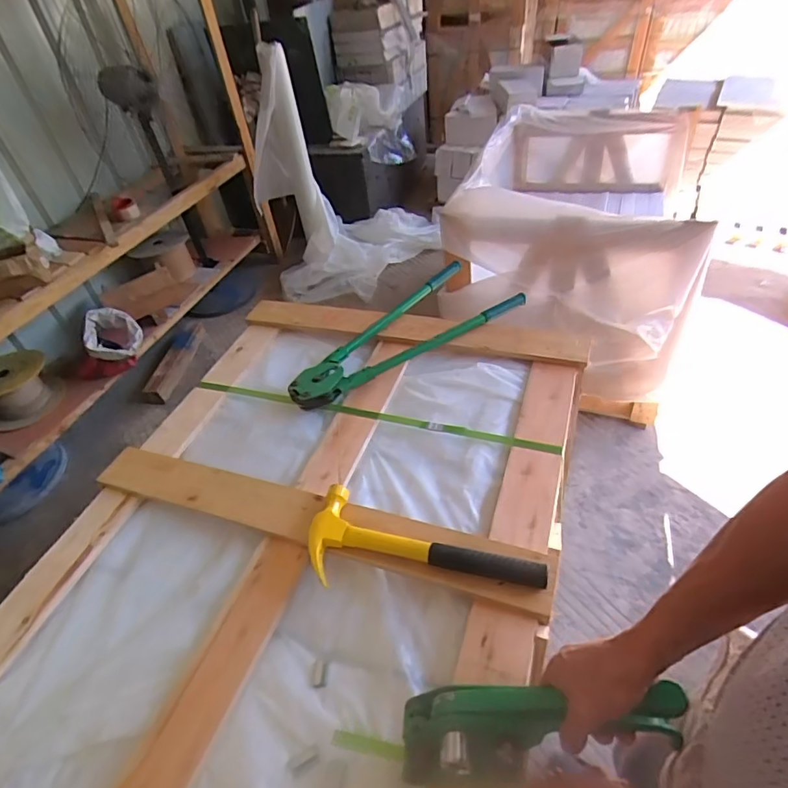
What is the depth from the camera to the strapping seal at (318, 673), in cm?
60.2
